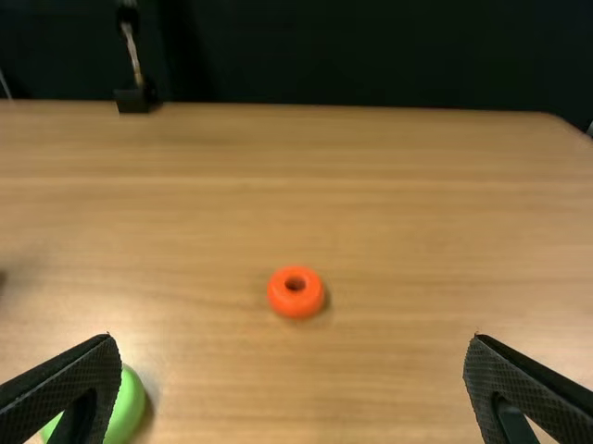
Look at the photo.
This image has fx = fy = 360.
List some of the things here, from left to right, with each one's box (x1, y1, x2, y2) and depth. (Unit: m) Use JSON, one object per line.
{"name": "green ball", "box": [41, 364, 145, 444], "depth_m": 0.202}
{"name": "black clamp", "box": [114, 0, 158, 114], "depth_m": 0.545}
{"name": "orange ring", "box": [267, 266, 324, 318], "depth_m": 0.283}

